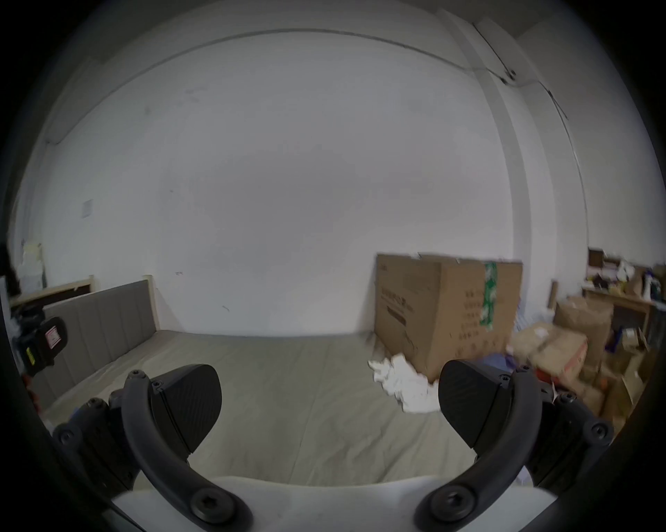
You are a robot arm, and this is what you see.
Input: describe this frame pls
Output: A wide fisheye view past two black gripper fingers shows a bed-like surface with a crumpled white cloth and a large cardboard box against a white wall, with clutter on the right.
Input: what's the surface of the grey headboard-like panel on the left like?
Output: It has vertical lines dividing it into upright sections.
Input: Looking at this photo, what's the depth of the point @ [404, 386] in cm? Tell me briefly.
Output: The distance from the camera to the point @ [404, 386] is 58.6cm.
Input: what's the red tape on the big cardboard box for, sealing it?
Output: The tape is green, not red.
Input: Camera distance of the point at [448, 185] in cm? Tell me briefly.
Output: The point at [448, 185] lies at roughly 116.6cm from the camera.
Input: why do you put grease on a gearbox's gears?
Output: It cuts friction and wear between the meshing teeth.
